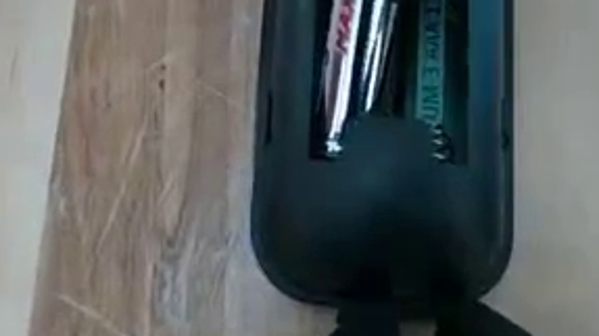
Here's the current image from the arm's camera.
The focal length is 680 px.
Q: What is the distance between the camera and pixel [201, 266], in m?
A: Around 0.117 m.
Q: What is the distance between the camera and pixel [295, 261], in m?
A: Around 0.103 m.
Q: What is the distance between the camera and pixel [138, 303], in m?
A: Around 0.116 m.
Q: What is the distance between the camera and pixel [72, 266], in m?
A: Around 0.119 m.
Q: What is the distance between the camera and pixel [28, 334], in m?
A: Around 0.116 m.
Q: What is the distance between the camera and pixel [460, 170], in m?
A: Around 0.103 m.
